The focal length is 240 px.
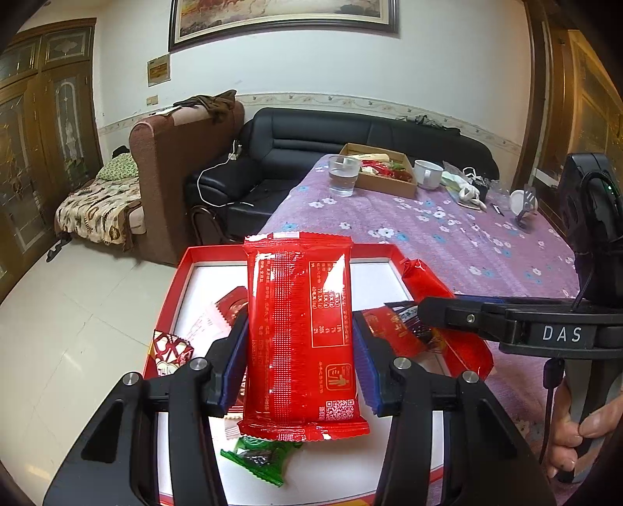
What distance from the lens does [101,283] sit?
1.23 metres

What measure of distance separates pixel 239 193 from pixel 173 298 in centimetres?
113.3

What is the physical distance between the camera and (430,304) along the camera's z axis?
0.414 feet

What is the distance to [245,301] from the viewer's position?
18.9 centimetres

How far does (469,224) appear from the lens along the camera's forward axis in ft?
1.39

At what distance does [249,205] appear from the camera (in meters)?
1.21

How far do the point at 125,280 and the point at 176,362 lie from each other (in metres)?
1.56

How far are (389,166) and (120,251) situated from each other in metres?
1.88

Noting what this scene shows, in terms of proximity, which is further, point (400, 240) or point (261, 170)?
point (261, 170)

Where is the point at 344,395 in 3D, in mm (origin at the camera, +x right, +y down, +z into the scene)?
(20, 62, 92)

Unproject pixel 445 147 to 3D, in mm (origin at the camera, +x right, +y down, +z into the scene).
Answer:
(997, -740, 1301)

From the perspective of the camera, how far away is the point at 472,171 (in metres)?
1.29

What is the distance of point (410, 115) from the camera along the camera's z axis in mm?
1421

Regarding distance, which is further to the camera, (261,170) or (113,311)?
(261,170)

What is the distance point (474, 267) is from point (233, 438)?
1.297ft

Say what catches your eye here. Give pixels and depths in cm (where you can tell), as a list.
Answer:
- black leather sofa (373, 136): 137.6 cm
- framed painting (284, 15)
- purple flowered cloth (447, 241): 37.3 cm
- brown armchair (182, 155): 111.6 cm

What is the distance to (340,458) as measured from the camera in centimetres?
12.4

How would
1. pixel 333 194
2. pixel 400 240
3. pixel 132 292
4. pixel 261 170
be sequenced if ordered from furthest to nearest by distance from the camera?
pixel 261 170, pixel 132 292, pixel 333 194, pixel 400 240
